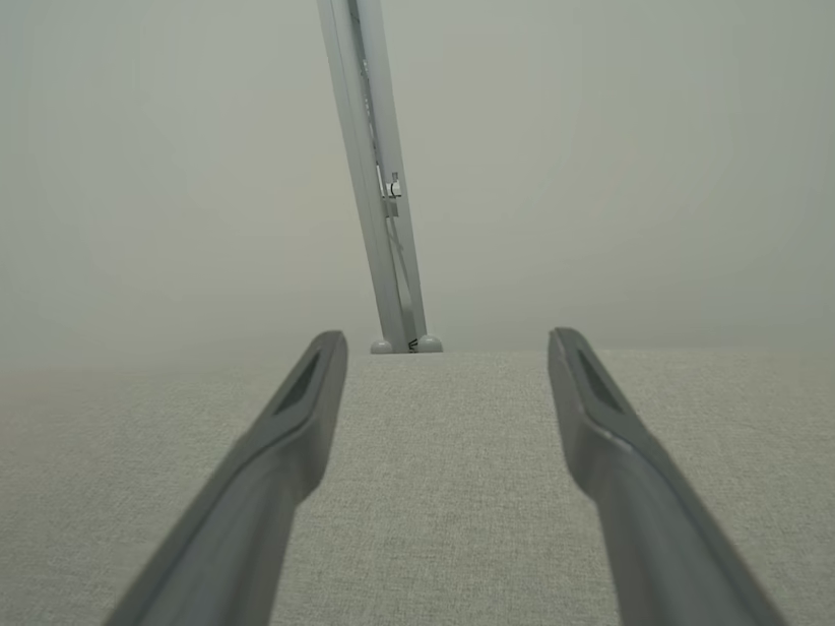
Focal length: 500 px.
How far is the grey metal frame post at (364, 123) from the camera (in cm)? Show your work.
Physical size ~ 7.2 cm
Opposite edges: (341, 127), (395, 118)
Size in the image = sqrt((395 - 341)**2 + (127 - 118)**2) = 55 px
Distance = focal length * physical size / size in the image = 500 * 7.2 / 55 = 65.5 cm
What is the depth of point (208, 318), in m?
0.805
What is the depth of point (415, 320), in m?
0.750
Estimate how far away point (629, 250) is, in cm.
64.1
